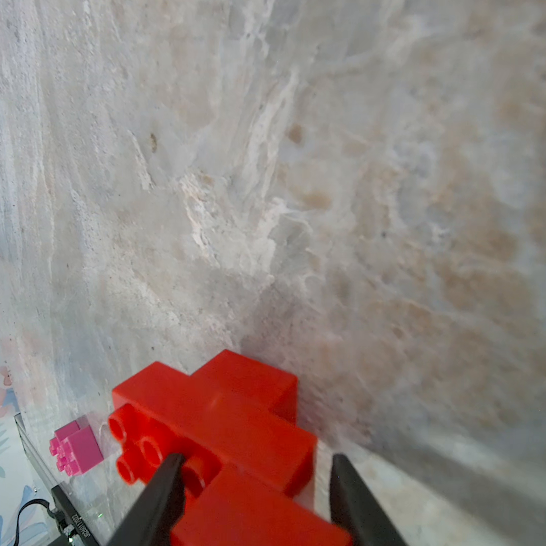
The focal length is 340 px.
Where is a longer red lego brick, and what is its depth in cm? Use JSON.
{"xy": [244, 536], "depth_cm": 6.4}
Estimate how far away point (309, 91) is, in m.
0.09
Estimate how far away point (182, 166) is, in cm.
12.8
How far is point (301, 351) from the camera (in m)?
0.11
